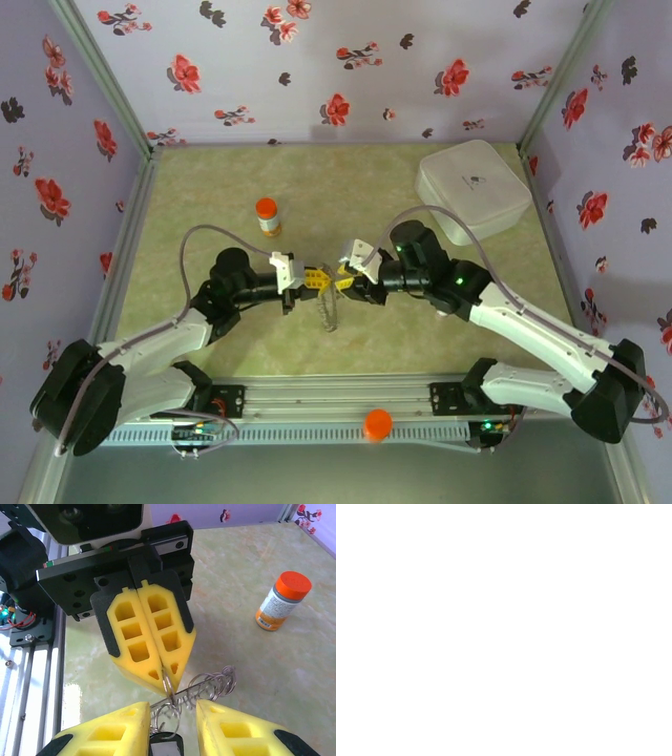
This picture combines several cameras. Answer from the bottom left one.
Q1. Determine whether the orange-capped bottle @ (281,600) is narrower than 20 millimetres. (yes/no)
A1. No

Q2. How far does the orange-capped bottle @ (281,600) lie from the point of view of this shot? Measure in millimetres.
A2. It's about 342 millimetres away.

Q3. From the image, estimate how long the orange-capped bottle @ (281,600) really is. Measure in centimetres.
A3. Around 11.5 centimetres, longest side.

